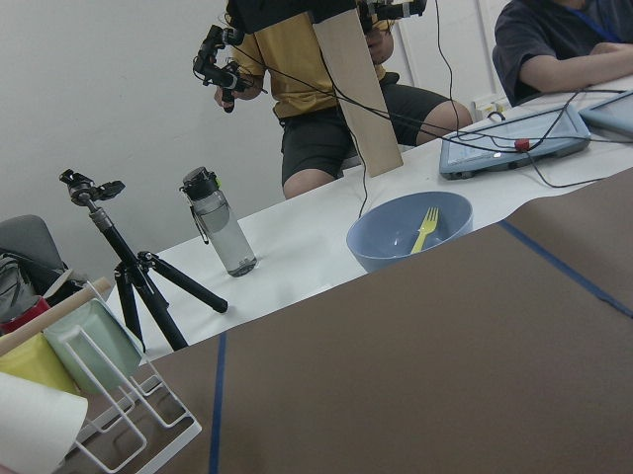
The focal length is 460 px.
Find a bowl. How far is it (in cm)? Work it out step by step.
Position in the image: (381, 239)
Edges: (349, 248), (468, 201)
Span in the image = sqrt((468 - 349)**2 + (248 - 201)**2) = 128 px
Physical span ~ 19.1 cm
Distance = focal length * physical span / span in the image = 460 * 19.1 / 128 = 68.6 cm
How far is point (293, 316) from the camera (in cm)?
58.7
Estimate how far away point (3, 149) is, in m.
2.14
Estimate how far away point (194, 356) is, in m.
0.59
